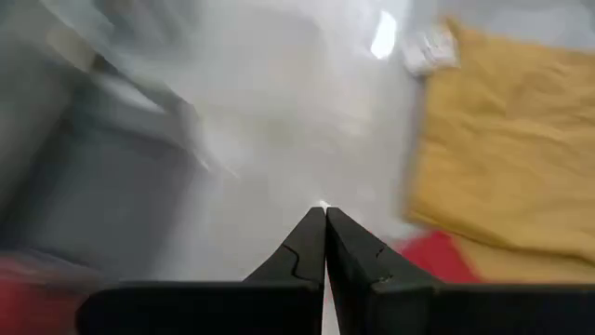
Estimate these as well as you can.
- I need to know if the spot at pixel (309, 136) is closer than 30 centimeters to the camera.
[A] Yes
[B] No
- [A]
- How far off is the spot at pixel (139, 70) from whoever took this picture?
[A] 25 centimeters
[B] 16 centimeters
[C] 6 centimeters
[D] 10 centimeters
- [A]
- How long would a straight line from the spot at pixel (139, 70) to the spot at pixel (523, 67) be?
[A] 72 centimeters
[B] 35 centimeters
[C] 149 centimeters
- [B]
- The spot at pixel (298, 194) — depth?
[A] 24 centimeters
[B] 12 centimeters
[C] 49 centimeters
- [A]
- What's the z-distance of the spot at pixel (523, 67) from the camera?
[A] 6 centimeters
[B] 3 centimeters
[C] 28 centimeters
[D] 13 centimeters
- [C]
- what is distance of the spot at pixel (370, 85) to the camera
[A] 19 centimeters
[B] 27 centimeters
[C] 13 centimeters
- [B]
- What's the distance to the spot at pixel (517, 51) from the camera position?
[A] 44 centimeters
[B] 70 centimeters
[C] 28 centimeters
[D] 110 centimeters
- [C]
